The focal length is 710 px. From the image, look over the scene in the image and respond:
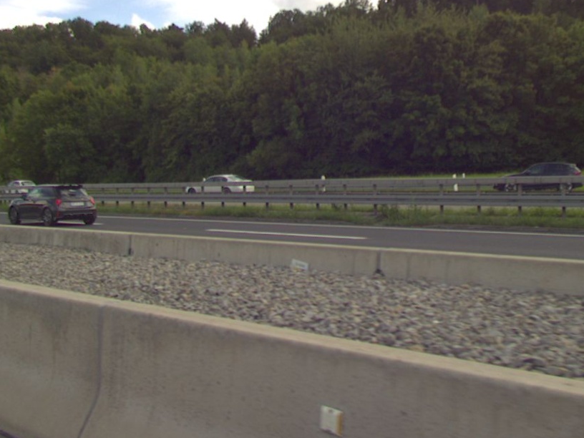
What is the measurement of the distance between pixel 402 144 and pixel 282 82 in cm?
1279

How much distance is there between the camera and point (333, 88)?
6614 centimetres

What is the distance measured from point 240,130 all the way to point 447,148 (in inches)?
818

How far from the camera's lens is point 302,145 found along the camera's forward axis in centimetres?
6541

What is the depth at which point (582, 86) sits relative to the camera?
6138 centimetres

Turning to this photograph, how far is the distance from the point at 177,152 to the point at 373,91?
2400cm

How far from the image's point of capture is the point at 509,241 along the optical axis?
53.3 feet

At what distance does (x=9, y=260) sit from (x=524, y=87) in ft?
202

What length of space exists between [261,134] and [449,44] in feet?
63.6

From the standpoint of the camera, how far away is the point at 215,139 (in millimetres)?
73286

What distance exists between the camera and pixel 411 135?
222ft

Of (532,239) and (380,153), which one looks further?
(380,153)

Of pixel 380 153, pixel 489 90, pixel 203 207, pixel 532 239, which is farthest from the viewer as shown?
pixel 380 153

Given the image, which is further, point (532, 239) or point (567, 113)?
point (567, 113)

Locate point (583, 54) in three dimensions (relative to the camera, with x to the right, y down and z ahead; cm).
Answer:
(2578, -1417, 6180)

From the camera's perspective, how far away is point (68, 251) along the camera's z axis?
344 inches

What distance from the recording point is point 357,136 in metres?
64.8

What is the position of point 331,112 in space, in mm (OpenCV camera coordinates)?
(3630, -9412, 64265)

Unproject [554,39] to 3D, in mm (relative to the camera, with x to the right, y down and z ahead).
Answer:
(24347, -16194, 64924)

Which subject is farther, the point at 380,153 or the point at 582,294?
the point at 380,153

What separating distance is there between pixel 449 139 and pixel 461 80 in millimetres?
5192

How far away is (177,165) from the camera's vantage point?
246 ft

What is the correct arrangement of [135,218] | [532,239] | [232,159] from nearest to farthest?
1. [532,239]
2. [135,218]
3. [232,159]
